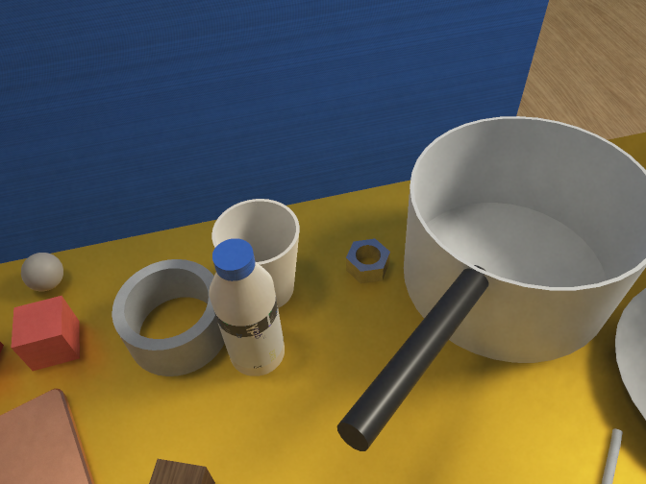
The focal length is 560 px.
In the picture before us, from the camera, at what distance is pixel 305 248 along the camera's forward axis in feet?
1.95

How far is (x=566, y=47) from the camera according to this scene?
8.095ft

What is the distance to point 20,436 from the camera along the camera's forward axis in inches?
18.07

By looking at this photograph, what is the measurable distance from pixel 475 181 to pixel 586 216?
0.11 meters

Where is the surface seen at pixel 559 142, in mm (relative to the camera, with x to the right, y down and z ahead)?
(222, -94, 544)

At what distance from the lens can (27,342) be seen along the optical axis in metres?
0.48

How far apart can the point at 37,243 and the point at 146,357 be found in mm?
590

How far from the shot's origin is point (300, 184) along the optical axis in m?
1.00

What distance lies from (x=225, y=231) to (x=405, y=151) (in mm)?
560

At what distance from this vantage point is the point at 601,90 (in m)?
2.27

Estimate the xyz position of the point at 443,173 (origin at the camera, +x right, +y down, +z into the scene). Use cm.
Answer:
(11.9, -6.8, 56.6)

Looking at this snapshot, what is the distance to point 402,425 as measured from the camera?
1.540 ft

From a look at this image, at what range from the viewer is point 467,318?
1.564 ft

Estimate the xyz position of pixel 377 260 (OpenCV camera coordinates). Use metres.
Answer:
(0.055, 0.019, 0.579)

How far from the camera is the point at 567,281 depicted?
552 millimetres

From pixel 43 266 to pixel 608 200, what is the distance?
545 millimetres

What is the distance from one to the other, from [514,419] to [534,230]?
0.21m
